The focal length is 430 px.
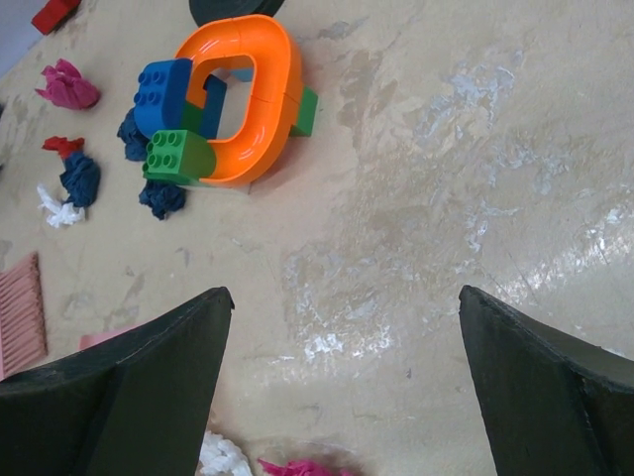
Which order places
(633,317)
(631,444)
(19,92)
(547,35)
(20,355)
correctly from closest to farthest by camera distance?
1. (631,444)
2. (633,317)
3. (547,35)
4. (20,355)
5. (19,92)

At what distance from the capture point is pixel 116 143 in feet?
1.458

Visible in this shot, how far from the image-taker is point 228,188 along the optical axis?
35.6cm

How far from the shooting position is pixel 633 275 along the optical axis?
204 millimetres

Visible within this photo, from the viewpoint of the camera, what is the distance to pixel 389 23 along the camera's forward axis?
30.3cm

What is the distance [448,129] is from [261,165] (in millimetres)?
126

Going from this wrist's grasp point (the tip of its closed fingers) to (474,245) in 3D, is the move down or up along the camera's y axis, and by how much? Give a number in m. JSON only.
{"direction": "up", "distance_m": 0.024}

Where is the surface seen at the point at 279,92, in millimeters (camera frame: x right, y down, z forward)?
(-25, -98, 293)

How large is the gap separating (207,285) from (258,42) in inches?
7.40

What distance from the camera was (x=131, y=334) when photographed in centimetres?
10.3

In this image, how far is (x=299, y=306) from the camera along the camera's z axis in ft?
0.990

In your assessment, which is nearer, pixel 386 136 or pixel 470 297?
pixel 470 297

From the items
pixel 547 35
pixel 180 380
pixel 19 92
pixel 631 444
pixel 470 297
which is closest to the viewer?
pixel 631 444

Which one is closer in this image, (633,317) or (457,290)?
(633,317)

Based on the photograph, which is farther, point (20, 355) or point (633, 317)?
point (20, 355)

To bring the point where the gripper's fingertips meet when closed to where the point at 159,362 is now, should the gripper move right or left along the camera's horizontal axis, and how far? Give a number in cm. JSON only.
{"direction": "left", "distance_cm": 4.2}

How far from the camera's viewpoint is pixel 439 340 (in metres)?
0.249

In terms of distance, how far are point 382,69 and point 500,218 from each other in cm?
13.5

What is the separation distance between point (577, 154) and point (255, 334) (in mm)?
239

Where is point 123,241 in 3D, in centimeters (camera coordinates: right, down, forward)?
(-18.0, 0.3, 41.3)

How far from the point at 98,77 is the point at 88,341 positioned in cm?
28.0

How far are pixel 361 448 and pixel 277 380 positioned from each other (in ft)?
0.242

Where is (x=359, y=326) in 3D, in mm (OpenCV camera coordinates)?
(28, 57, 276)

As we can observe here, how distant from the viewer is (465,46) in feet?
0.889

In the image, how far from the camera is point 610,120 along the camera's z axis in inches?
8.68

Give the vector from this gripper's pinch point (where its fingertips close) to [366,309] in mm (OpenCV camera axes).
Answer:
(24, 18, 129)

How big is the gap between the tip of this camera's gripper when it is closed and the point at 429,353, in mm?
125
